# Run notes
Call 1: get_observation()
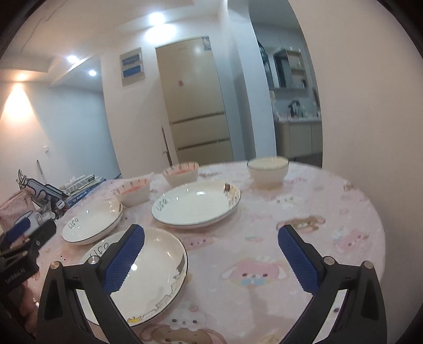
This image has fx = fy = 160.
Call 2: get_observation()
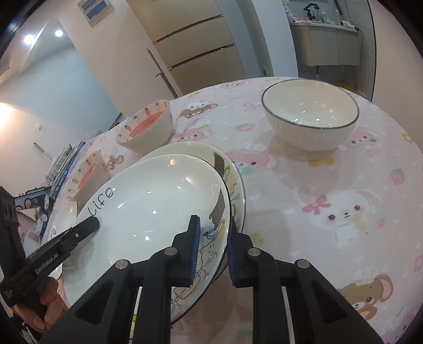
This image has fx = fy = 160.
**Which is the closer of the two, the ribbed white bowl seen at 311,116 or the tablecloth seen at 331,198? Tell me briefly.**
It's the tablecloth.

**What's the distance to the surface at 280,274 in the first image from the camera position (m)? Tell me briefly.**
Looks like 0.17 m.

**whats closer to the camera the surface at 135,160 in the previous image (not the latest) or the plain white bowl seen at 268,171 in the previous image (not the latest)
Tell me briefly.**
The plain white bowl seen at 268,171 in the previous image (not the latest) is nearer.

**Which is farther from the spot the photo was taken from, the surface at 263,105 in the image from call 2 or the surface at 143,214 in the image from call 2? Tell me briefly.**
The surface at 143,214 in the image from call 2.

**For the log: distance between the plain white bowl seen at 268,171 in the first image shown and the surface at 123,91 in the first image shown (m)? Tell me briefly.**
Just about 2.09 m.

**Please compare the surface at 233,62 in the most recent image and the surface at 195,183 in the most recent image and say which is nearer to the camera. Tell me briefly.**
The surface at 195,183 in the most recent image, it seems.

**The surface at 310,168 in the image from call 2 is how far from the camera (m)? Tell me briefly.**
Depth: 0.16 m.

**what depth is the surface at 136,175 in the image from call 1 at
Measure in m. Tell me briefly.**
The camera is 2.02 m from the surface at 136,175 in the image from call 1.

